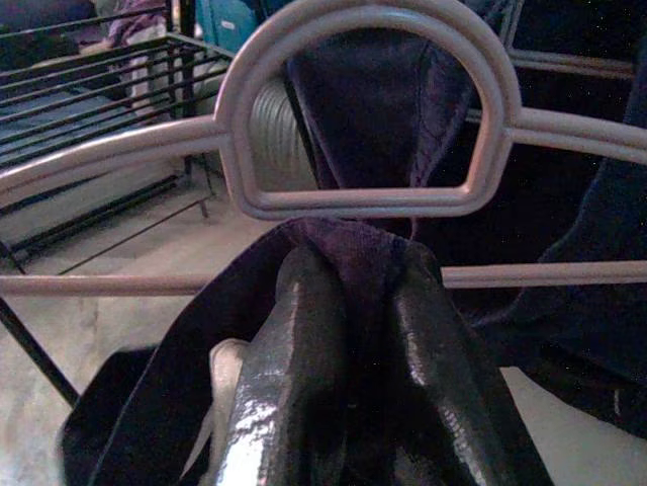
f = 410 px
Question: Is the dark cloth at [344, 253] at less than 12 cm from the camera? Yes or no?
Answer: yes

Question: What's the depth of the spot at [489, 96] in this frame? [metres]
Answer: ~0.171 m

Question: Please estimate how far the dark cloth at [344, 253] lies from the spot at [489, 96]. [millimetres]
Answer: ~129 mm

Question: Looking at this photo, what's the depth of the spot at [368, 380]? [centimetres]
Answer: ~7.5 cm

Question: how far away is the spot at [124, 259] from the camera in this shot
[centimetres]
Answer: ~96.2 cm

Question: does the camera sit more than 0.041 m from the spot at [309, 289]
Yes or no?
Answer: yes

